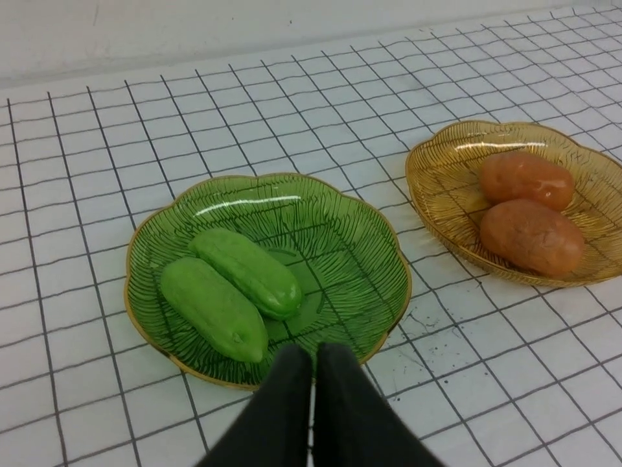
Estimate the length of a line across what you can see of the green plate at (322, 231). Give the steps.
Real size ≈ 25.0 cm
Edges: (127, 309), (398, 243)
Size in pixels = √((398 - 127)² + (309 - 243)²) = 279 px
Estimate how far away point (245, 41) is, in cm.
84.4
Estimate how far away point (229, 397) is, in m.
0.464
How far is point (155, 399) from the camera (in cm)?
45.9
